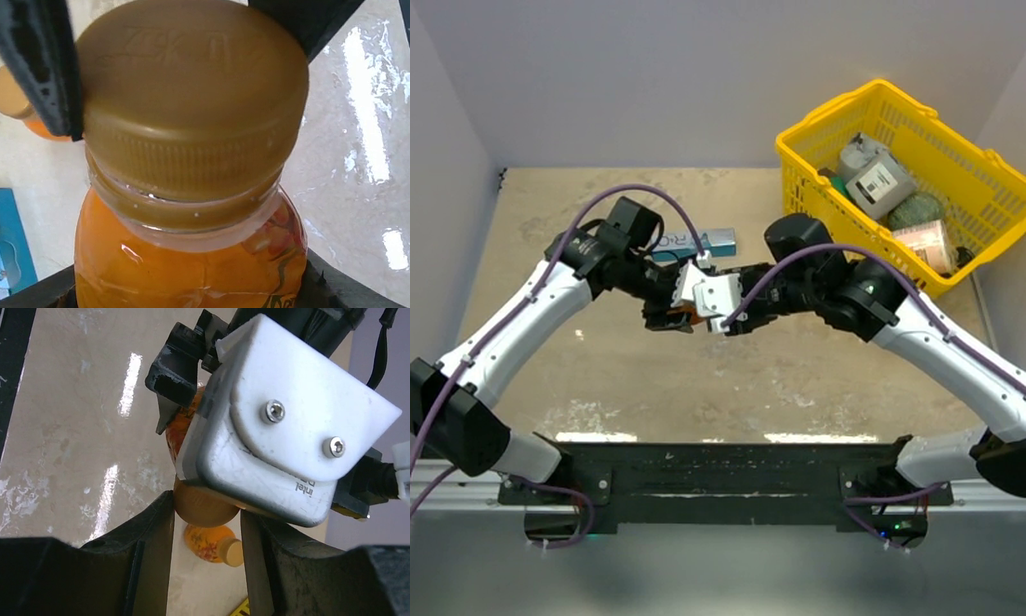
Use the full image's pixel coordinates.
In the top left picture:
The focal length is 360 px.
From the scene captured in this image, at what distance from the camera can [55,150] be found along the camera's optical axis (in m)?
0.399

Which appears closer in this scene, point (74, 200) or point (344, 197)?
point (344, 197)

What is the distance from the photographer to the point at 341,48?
33.6cm

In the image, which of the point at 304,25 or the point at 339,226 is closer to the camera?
the point at 304,25

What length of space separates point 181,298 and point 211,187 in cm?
3.0

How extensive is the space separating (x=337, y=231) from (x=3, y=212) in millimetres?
339

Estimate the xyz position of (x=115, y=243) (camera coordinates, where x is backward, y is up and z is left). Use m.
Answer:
(-0.076, -0.019, 0.019)

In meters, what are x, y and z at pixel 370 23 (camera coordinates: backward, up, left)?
(-0.332, 0.119, -0.152)

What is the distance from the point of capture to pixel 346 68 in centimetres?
33.3

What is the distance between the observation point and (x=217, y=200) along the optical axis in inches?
2.52

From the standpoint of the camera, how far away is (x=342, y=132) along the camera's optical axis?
0.330 metres

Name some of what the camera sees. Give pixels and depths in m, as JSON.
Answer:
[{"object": "brownish-orange cap", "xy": [195, 88], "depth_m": 0.057}, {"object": "orange bottle", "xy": [185, 284], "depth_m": 0.074}]

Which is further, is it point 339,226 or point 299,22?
point 339,226

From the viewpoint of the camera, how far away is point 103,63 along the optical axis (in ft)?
0.197

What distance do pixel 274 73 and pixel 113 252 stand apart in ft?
0.159

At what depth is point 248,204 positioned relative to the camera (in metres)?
0.071

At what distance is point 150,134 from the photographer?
0.054 meters

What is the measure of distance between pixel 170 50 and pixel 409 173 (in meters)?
0.316
